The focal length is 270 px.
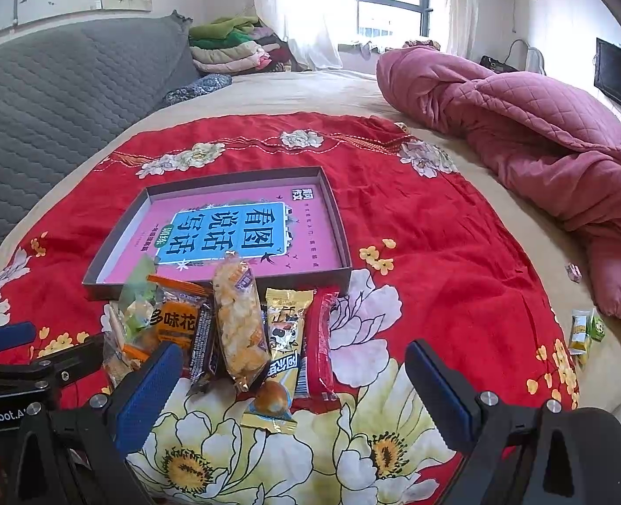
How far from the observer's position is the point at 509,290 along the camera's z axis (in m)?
0.258

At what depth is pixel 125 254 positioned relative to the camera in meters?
0.300

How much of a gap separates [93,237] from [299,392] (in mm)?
382

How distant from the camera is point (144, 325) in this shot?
18.1cm

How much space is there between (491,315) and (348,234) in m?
0.194

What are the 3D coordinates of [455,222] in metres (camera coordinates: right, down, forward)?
(0.211, -0.045, 0.348)

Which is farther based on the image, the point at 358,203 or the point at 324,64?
the point at 324,64

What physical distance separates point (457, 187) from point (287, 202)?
12.46 inches

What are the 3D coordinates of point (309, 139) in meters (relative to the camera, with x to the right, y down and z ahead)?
(-0.001, -0.248, 0.555)

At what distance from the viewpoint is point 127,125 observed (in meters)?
0.842

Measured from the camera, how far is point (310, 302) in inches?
8.73

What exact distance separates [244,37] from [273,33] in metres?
0.693

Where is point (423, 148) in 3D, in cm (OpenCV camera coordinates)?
(23.5, -21.6, 49.2)

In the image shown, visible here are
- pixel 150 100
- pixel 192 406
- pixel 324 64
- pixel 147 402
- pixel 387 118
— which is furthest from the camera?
pixel 324 64

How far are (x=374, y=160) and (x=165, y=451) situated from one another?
20.16 inches

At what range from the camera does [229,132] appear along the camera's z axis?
0.596m

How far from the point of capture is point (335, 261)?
0.287 metres

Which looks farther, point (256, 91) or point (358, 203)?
point (256, 91)

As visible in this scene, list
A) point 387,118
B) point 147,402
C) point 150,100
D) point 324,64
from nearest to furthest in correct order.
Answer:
point 147,402, point 387,118, point 150,100, point 324,64

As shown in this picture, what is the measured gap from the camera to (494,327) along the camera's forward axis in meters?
0.224

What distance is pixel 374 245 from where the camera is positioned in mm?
311

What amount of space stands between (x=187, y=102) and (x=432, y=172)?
1.050 metres

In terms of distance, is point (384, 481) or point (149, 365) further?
point (384, 481)
